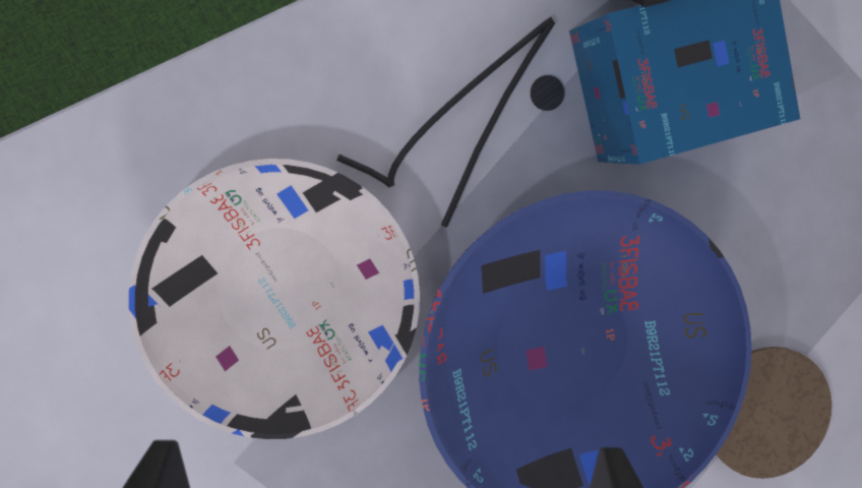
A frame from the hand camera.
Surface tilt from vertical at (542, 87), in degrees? about 90 degrees
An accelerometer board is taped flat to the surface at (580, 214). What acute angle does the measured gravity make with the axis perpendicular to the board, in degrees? about 44 degrees
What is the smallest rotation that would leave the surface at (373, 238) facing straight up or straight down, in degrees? about 43 degrees
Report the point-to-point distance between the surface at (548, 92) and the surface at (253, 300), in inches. about 9 in
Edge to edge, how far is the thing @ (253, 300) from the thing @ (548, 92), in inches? about 5 in
